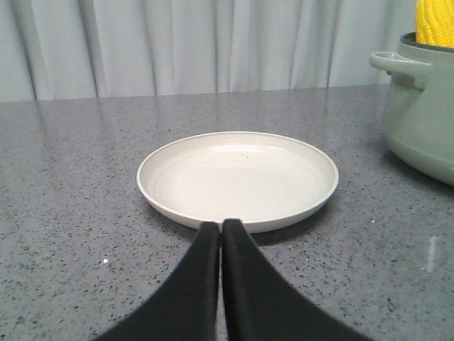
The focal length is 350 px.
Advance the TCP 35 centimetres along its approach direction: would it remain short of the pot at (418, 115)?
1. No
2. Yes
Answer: 1.
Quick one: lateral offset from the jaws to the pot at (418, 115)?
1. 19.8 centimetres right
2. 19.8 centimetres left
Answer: 1.
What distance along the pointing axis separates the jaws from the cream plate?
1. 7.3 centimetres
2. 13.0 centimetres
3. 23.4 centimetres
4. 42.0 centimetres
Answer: 3.
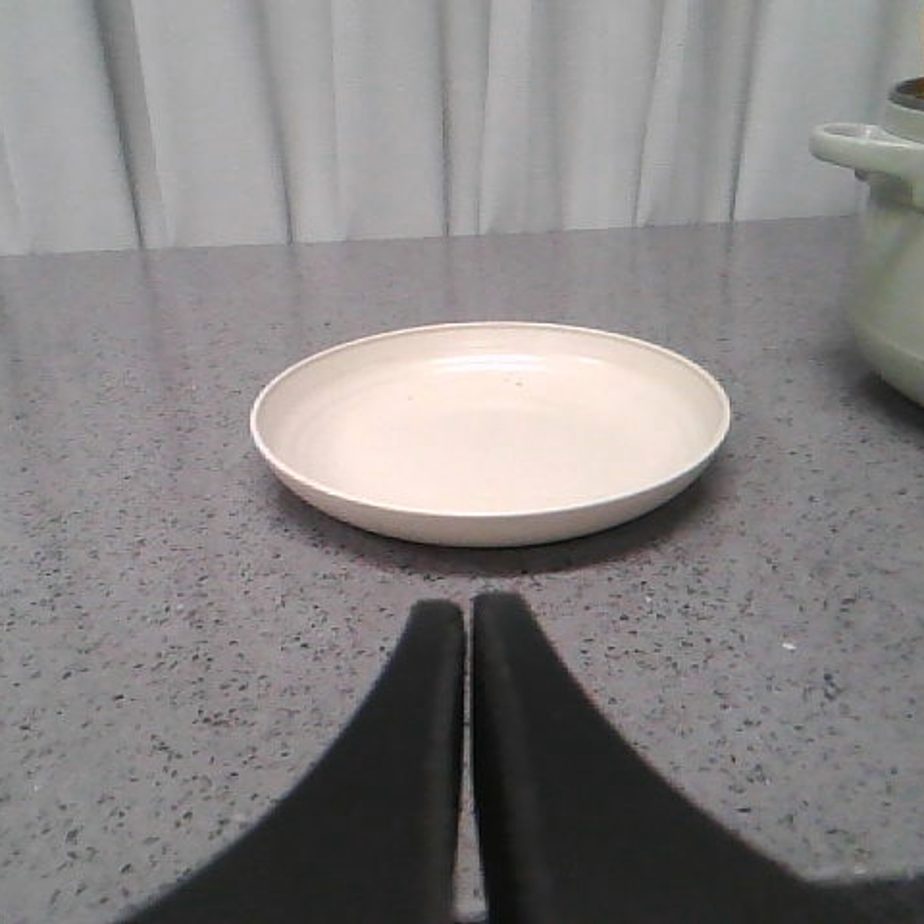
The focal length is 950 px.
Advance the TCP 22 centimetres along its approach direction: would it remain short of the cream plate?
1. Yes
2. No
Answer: 1.
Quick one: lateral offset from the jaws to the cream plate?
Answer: 0.4 centimetres left
